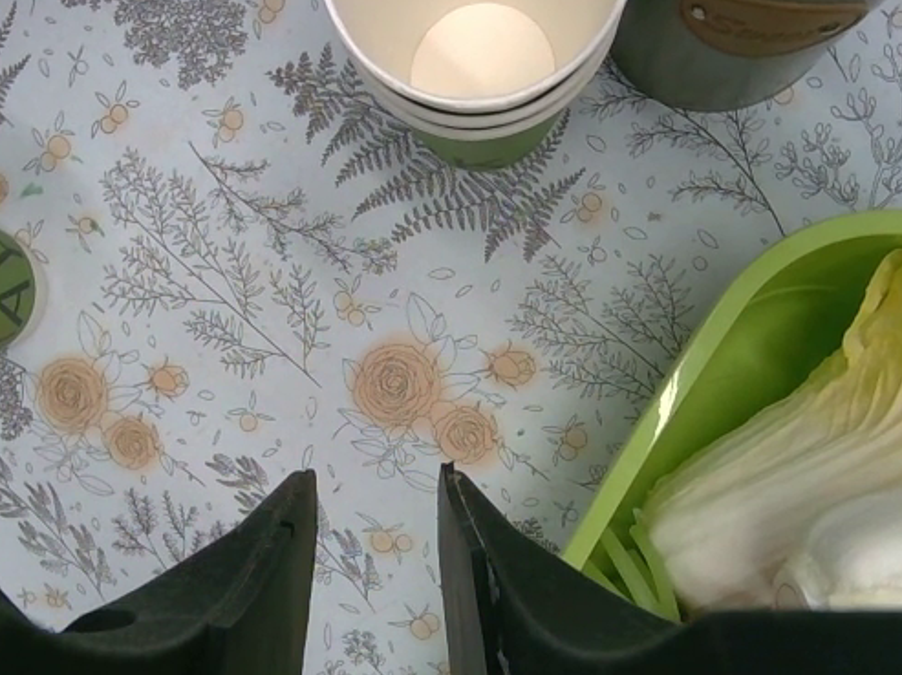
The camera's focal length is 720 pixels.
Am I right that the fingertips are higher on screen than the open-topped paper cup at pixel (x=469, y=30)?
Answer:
No
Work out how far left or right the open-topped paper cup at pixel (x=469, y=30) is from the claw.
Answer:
Right 3.6 cm
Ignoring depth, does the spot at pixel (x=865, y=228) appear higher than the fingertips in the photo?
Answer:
Yes
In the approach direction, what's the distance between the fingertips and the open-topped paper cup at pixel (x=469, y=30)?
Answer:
About 22.4 cm
